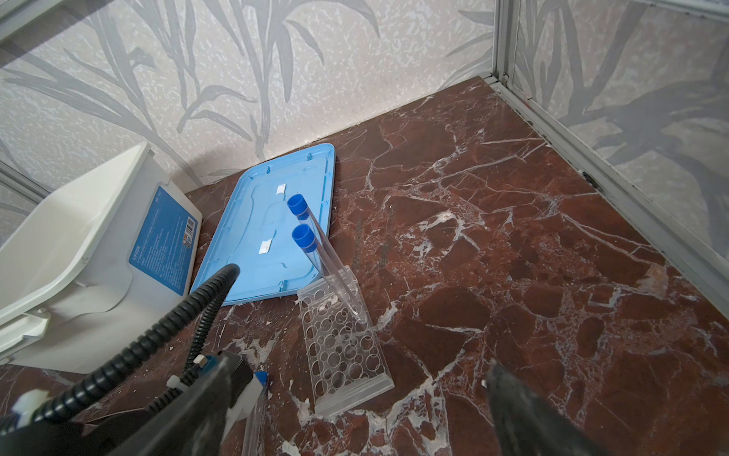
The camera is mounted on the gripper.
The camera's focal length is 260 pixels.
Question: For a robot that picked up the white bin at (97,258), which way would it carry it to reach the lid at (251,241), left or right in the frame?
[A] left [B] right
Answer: [B]

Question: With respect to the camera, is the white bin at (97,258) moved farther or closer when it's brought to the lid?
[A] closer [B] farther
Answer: [B]

